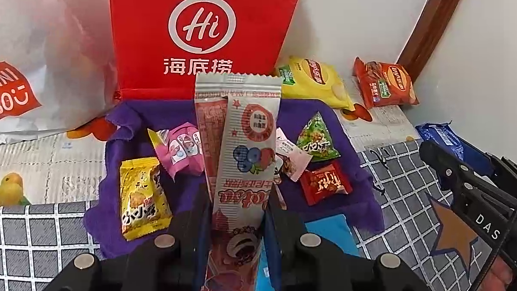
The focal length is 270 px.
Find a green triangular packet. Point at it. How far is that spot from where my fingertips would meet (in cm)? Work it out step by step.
Where the fingertips would meet: pixel (235, 192), depth: about 13.1 cm
Green triangular packet: pixel (316, 140), depth: about 37.8 cm
Ahead = object depth - fingertip depth = 37.8 - 13.1 = 24.7 cm
Right of the fingertips: about 11.9 cm
Down from the fingertips: about -0.9 cm
Straight-line distance = sqrt(ahead^2 + right^2 + down^2) = sqrt(24.7^2 + 11.9^2 + (-0.9)^2) = 27.4 cm
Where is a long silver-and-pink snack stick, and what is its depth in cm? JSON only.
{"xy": [240, 169], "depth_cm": 9.2}
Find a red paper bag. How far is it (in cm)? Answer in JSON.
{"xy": [206, 13], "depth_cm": 29.9}
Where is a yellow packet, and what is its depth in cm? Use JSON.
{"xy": [143, 199], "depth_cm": 24.5}
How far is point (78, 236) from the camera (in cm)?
24.8
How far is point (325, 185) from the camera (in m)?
0.343
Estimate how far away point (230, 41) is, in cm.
33.6
